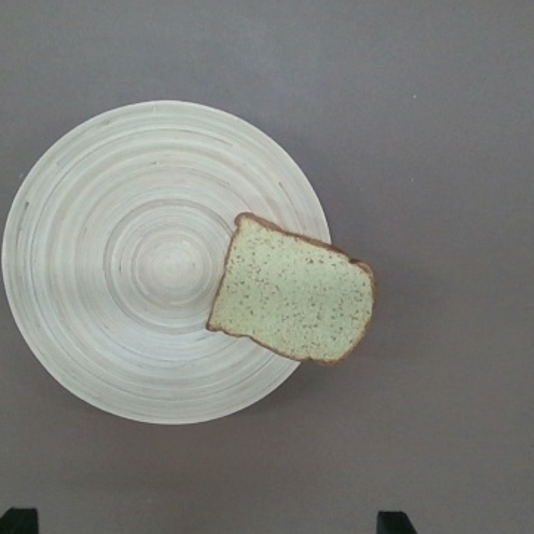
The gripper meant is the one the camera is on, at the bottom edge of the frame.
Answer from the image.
The gripper should point straight at the bread slice @ (x=295, y=295). How far must it move in each in-plane direction?

2.1 inches right and 1.6 inches up in the gripper's own frame.

The gripper should point straight at the plate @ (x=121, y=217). How far must it move in each in-plane direction?

4.2 inches left and 4.4 inches up in the gripper's own frame.

